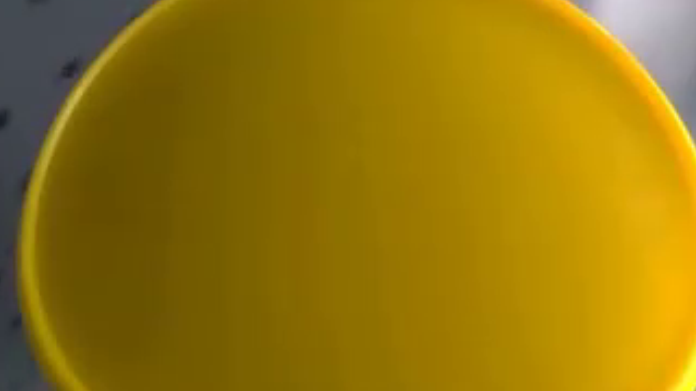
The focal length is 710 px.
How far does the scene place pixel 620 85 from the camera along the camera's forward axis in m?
0.077

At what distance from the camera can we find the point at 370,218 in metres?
0.066

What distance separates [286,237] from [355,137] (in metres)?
0.013

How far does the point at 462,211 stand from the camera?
6.8 cm

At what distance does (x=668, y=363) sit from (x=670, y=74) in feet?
1.395

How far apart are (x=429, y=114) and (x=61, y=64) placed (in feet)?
0.595

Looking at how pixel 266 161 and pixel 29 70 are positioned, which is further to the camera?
pixel 29 70

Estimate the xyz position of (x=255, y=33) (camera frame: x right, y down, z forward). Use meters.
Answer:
(-0.010, -0.017, 0.075)

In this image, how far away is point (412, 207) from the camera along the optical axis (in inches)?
2.65

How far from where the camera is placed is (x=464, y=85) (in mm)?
74

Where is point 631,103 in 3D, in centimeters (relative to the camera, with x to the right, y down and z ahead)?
(2.8, -0.9, 7.6)

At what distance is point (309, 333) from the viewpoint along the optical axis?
0.061 meters

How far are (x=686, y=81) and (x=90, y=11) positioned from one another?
13.96 inches

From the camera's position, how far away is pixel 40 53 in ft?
0.699

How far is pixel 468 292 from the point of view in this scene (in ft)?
0.209

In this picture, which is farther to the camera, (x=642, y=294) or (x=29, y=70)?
(x=29, y=70)

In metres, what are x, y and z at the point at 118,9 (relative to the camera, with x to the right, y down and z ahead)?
(-0.075, -0.060, 0.231)

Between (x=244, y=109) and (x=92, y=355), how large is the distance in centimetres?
2.8

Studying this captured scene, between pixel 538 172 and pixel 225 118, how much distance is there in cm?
3.1

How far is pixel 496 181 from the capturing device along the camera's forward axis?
0.070m
